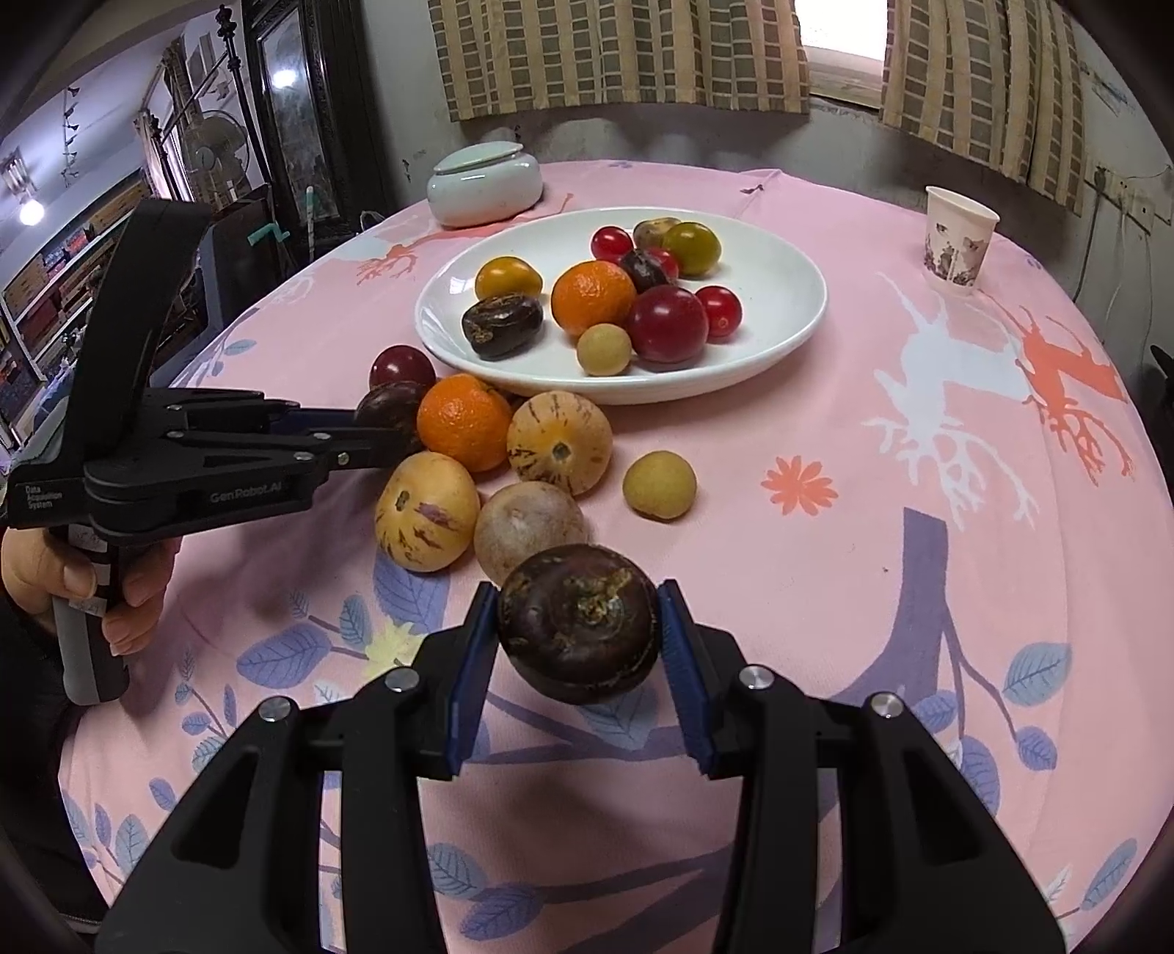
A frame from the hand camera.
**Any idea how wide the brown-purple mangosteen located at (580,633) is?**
Somewhere near 3.9 centimetres.

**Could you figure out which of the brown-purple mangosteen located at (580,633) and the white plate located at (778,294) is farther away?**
The white plate.

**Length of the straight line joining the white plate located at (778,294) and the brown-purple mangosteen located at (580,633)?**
Approximately 25.6 centimetres.

